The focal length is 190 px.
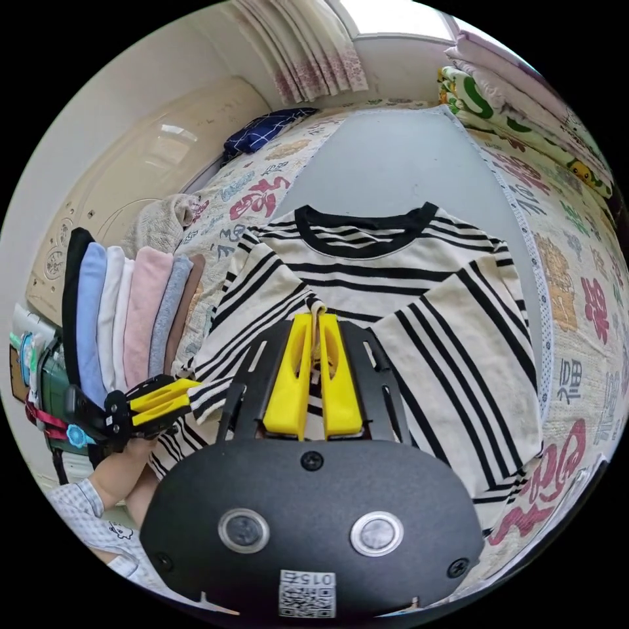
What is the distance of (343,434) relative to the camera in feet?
0.19

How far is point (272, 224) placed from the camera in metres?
0.28

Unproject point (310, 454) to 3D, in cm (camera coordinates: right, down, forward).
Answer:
(0.0, 4.0, 4.6)

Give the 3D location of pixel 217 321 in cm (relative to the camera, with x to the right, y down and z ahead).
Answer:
(-14.1, 0.3, 26.2)

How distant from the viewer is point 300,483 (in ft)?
0.13

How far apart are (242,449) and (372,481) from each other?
0.04 meters

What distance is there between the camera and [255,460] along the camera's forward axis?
44 mm

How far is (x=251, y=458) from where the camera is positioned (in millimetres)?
44

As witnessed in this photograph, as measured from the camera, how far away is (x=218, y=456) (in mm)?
44

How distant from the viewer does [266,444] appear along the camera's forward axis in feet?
0.16

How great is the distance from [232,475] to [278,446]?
1.7 centimetres

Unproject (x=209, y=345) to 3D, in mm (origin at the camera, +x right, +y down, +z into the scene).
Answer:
(-149, 39, 250)

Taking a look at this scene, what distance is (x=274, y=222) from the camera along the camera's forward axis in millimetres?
276

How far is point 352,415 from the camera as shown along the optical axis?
0.204 ft
